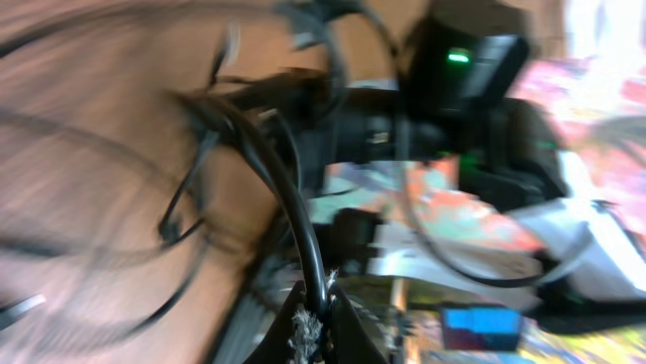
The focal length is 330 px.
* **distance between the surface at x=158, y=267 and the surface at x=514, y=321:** 1500 mm.
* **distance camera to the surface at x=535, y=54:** 197 mm.
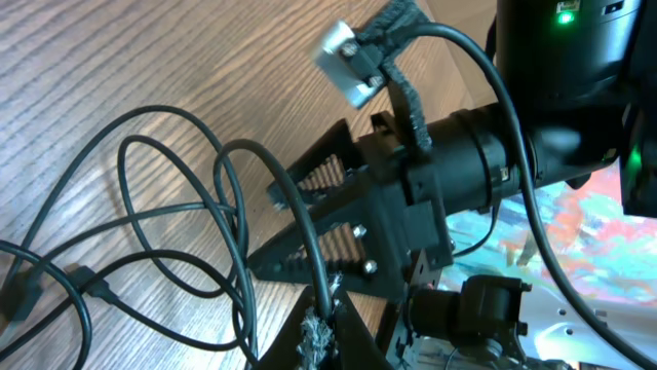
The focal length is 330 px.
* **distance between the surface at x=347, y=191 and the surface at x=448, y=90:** 628 mm.
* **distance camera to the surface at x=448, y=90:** 700 mm.
